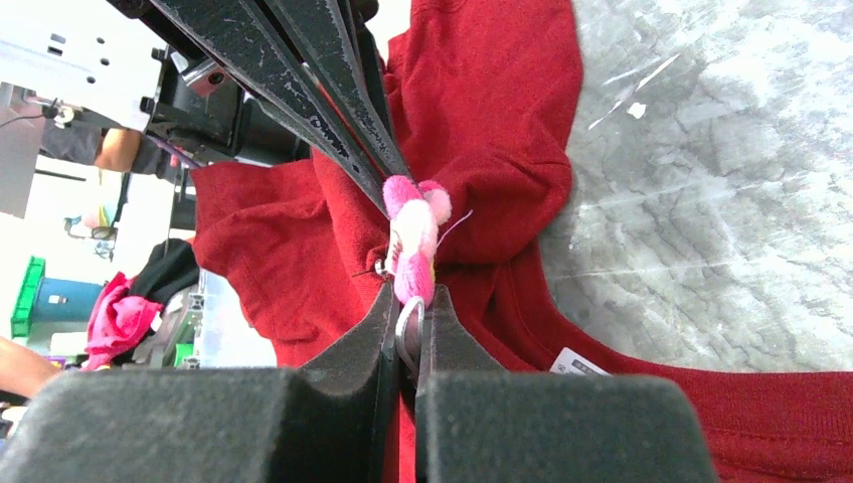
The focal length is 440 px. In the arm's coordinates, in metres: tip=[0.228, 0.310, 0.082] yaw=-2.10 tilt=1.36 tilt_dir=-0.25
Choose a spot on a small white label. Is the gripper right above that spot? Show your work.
Small white label: at (572, 361)
Spot straight below the gripper: (532, 313)
Gap right in the picture ~ 0.015 m
Gap up in the picture ~ -0.020 m
Picture right, in the arm's axes = (cos(yaw), sin(yaw)) = (cos(-2.10), sin(-2.10)) = (-0.505, -0.863)
Picture up, in the arm's axes = (-sin(yaw), cos(yaw)) = (0.863, -0.505)
Move = gap right * picture right + gap up * picture up = 0.015 * (-0.505, -0.863) + (-0.020) * (0.863, -0.505) = (-0.025, -0.003) m
Goal = tip + move = (0.228, 0.310) + (-0.025, -0.003) = (0.203, 0.307) m
Length of the move = sqrt((-0.025)**2 + (-0.003)**2) = 0.025 m
Lined up (within 0.02 m)? 0.025 >= 0.02, so no
